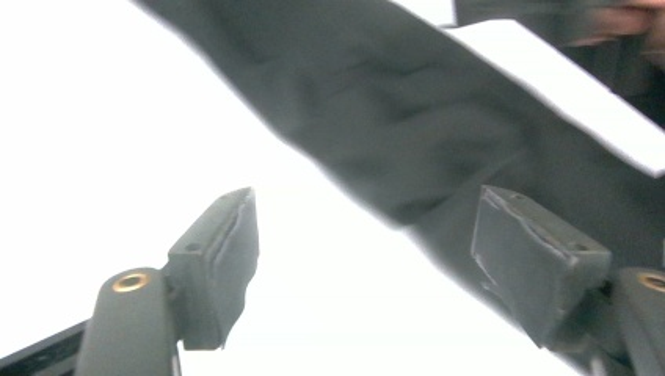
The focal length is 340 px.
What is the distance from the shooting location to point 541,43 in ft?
1.17

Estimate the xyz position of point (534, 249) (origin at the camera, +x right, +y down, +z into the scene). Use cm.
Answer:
(4.5, 1.4, 7.6)

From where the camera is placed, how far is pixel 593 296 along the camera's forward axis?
2.59 inches

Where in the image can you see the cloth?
(391, 118)

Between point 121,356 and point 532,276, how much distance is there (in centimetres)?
8.0

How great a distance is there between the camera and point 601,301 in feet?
0.21

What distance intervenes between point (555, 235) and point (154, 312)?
0.08 m

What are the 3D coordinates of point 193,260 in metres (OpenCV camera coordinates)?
(-0.027, 0.014, 0.065)

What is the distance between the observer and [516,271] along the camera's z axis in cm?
8.2

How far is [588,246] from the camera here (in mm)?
67

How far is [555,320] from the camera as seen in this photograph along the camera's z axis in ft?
0.23

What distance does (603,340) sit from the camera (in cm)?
6.4

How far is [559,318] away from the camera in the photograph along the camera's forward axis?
69 mm
